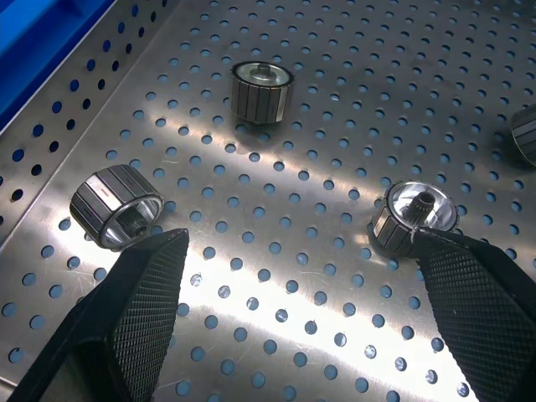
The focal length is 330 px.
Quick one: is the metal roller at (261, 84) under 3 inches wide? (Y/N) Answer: Y
